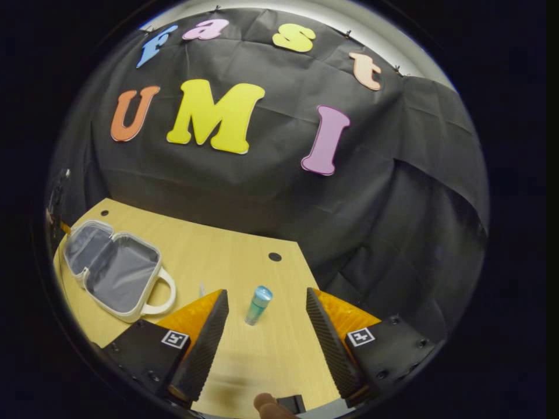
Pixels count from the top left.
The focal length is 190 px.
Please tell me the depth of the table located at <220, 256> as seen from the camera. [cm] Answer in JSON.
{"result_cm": 63}
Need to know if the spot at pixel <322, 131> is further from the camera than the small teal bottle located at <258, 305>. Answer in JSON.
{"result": true}
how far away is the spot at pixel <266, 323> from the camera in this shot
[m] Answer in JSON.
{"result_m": 0.42}
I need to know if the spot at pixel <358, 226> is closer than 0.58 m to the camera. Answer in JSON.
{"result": false}
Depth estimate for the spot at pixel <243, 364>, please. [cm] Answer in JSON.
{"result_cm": 28}
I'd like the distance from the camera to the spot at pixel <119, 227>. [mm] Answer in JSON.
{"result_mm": 540}
